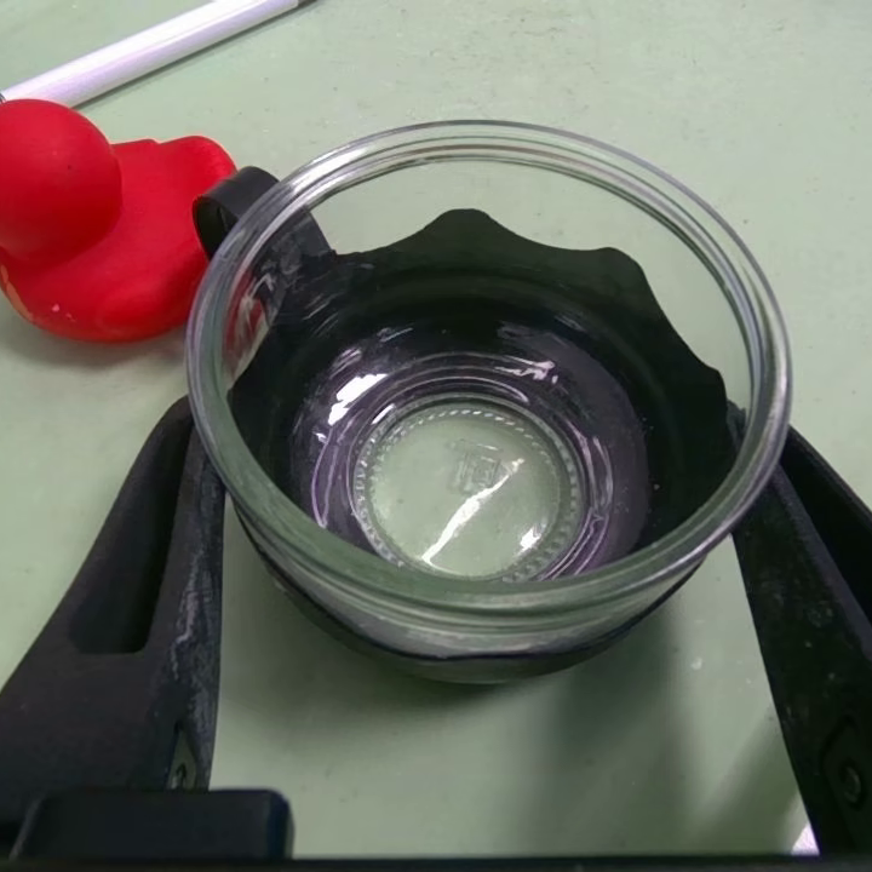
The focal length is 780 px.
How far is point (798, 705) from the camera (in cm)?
9.3
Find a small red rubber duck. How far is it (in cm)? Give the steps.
Position in the image: (73, 201)
Endpoints: (44, 328), (101, 134)
Size in pixels = sqrt((101 - 44)^2 + (328 - 134)^2) = 202 px
Actual size: about 3.7 cm
Distance from the camera = focal length * actual size / size in pixels = 780 * 3.7 / 202 = 14.3 cm
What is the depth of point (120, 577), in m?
0.09
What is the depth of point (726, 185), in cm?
18.2
